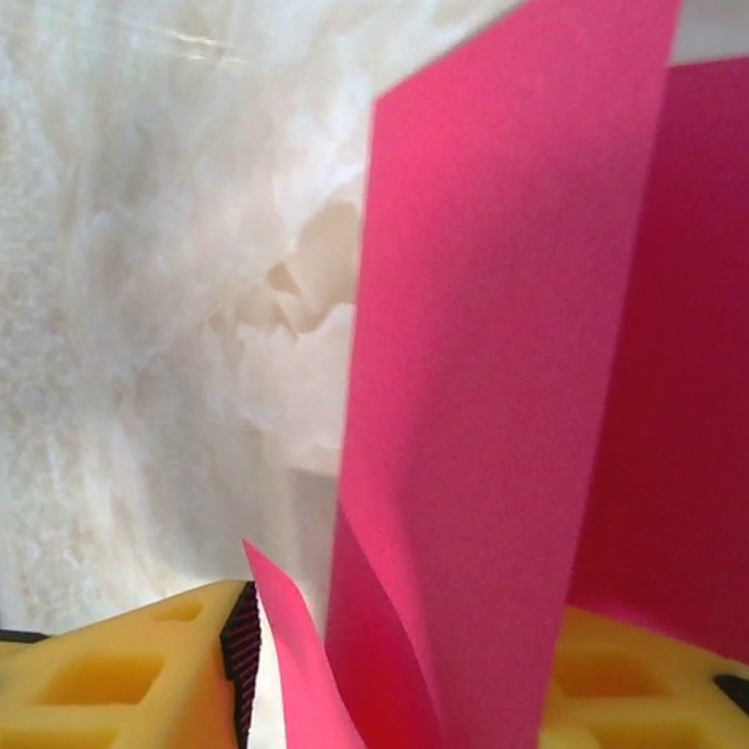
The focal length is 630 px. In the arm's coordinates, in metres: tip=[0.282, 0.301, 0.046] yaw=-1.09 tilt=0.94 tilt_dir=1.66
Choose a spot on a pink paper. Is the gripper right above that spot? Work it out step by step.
Pink paper: at (730, 431)
Spot straight below the gripper: (505, 548)
Error right in the image ≈ 0.036 m
Error up in the image ≈ 0.028 m
Image right, in the arm's axes = (cos(yaw), sin(yaw)) = (cos(-1.09), sin(-1.09)) = (0.462, -0.887)
Image up, in the arm's axes = (-sin(yaw), cos(yaw)) = (0.887, 0.462)
Move = error right × image right + error up × image up = 0.036 × (0.462, -0.887) + 0.028 × (0.887, 0.462) = (0.041, -0.019) m
New position = tip + move = (0.282, 0.301) + (0.041, -0.019) = (0.323, 0.282) m
Distance to move = √(0.041² + (-0.019)²) = 0.045 m
Lined up (within 0.02 m)? 0.045 ≥ 0.02, so no
